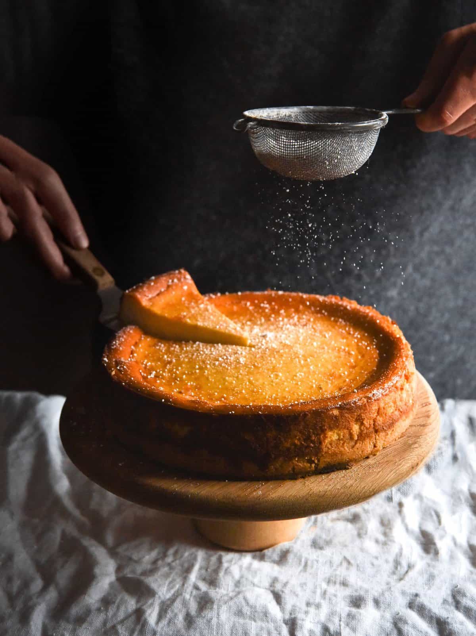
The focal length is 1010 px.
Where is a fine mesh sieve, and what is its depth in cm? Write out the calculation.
Pixel: (314, 138)
Edge pixels: (234, 129), (420, 111)
Size in the image = sqrt((420 - 234)^2 + (129 - 111)^2) = 187 px
Real size ≈ 14.9 cm
Distance = focal length * real size / size in the image = 1010 * 14.9 / 187 = 80.5 cm
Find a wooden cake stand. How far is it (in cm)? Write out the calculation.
Pixel: (235, 498)
Edge pixels: (70, 457), (410, 475)
Size in the image = sqrt((410 - 70)^2 + (475 - 457)^2) = 340 px
Real size ≈ 24.3 cm
Distance = focal length * real size / size in the image = 1010 * 24.3 / 340 = 72.2 cm
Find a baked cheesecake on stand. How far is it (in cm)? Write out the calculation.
Pixel: (252, 408)
Edge pixels: (66, 405), (437, 410)
Size in the image = sqrt((437 - 66)^2 + (410 - 405)^2) = 371 px
Real size ≈ 27.5 cm
Distance = focal length * real size / size in the image = 1010 * 27.5 / 371 = 74.9 cm
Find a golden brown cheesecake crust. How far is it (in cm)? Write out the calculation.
Pixel: (269, 421)
Edge pixels: (119, 413), (413, 377)
Size in the image = sqrt((413 - 119)^2 + (413 - 377)^2) = 296 px
Real size ≈ 21.3 cm
Distance = focal length * real size / size in the image = 1010 * 21.3 / 296 = 72.7 cm
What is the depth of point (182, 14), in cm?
91.3
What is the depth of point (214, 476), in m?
0.719
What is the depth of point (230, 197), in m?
0.980
